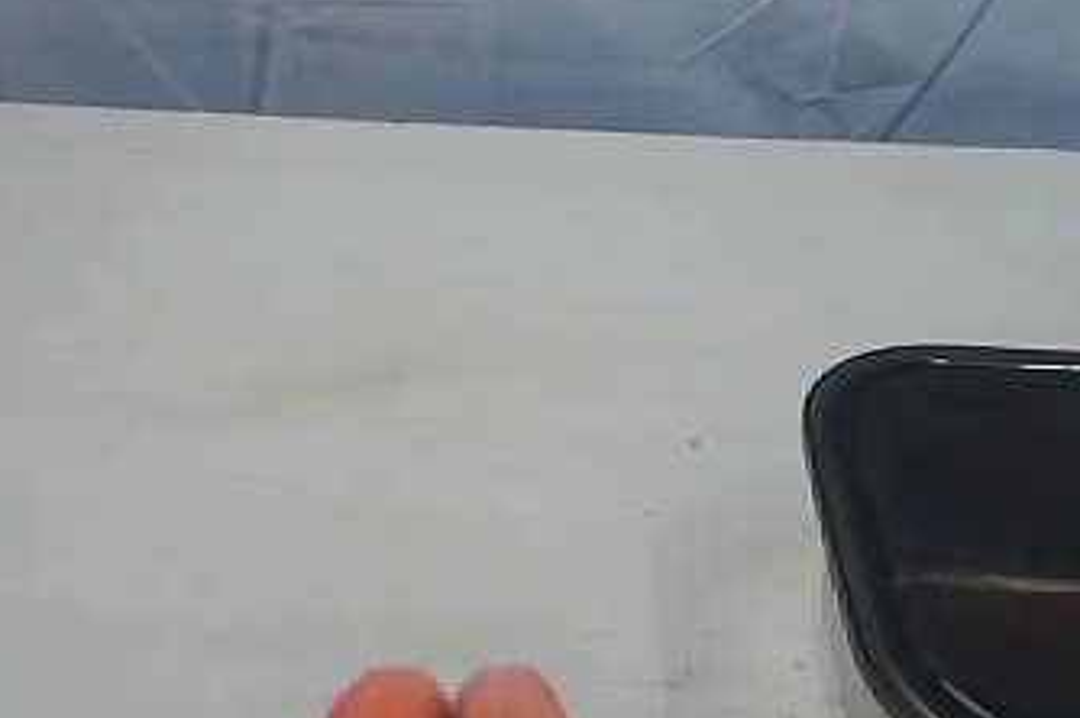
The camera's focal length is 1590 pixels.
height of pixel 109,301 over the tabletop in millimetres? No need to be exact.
Its height is 0 millimetres.
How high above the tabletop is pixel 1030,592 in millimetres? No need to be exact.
Its height is 73 millimetres.
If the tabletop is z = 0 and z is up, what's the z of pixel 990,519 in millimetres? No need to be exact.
Its height is 72 millimetres.
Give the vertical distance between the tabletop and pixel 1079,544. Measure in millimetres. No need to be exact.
Its height is 72 millimetres.
